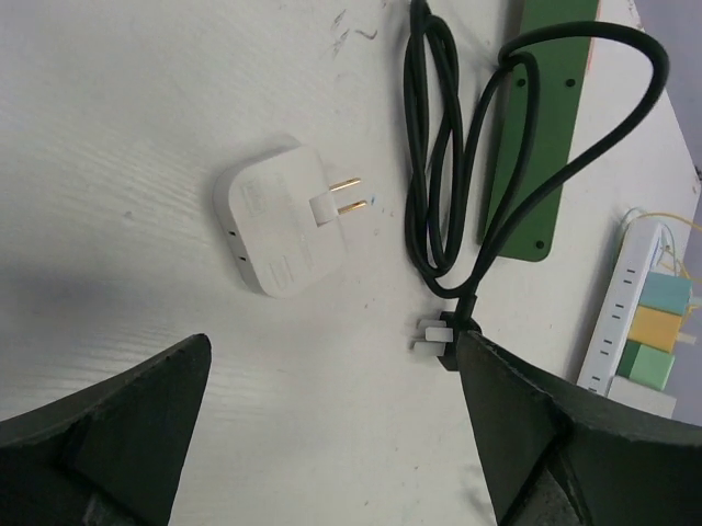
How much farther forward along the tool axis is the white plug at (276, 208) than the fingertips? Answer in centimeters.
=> 7.0 cm
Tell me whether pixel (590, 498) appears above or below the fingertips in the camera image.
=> below
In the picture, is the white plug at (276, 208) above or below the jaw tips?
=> above
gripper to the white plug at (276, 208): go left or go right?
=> left
